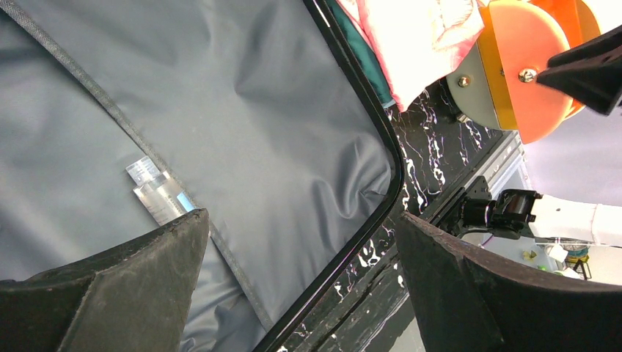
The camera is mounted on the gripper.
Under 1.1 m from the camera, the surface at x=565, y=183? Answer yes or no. yes
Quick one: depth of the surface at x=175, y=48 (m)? ~0.366 m
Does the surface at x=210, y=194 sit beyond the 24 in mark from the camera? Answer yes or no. no
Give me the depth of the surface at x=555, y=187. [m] ~0.819 m
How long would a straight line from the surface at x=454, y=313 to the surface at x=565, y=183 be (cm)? ~93.6 cm
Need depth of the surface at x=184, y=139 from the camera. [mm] ~389 mm
